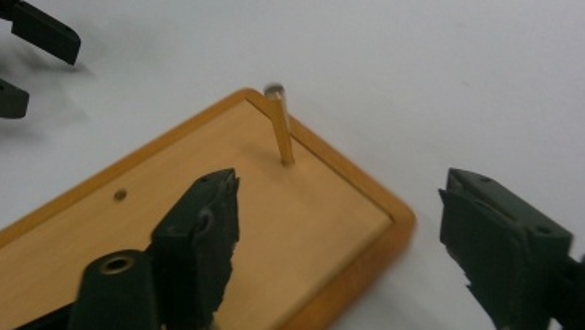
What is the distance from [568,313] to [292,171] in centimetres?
11.1

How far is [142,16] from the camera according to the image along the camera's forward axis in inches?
11.87

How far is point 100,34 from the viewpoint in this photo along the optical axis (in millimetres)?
291

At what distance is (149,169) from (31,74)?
0.559 feet

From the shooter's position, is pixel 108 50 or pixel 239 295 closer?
pixel 239 295

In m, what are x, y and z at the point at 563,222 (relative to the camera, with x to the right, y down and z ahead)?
(0.120, 0.026, 0.148)

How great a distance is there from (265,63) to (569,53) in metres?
0.199

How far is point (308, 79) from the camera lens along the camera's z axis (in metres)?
0.229

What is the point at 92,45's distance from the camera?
0.282 meters

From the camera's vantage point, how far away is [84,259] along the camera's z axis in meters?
0.142

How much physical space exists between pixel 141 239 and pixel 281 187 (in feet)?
0.200

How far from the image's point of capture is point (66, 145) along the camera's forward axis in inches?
8.51

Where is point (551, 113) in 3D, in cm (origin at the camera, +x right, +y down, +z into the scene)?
(14.5, -2.9, 18.7)

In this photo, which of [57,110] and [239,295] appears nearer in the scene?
[239,295]

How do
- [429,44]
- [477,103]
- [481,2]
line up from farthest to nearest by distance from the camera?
[481,2], [429,44], [477,103]

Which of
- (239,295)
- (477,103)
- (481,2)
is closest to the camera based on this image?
(239,295)

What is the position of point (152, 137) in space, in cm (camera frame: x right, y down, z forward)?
(-8.3, -1.6, 21.3)

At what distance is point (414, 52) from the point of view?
0.234m

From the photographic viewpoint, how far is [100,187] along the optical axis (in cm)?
16.4

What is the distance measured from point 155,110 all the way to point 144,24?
0.359ft

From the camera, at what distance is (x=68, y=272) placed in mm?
140

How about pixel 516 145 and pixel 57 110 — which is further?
pixel 57 110

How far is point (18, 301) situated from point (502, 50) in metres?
0.287
